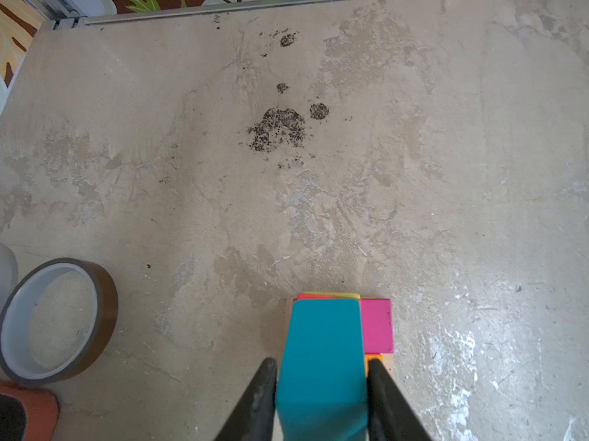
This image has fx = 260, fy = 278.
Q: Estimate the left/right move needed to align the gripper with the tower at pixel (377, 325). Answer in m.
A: Best guess: 0.035 metres right.
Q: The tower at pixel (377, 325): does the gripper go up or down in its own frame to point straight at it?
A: Move the gripper down.
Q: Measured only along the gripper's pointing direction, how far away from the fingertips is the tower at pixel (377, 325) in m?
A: 0.051 metres along the approach axis.
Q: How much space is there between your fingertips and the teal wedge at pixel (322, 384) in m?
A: Looks like 0.016 metres.
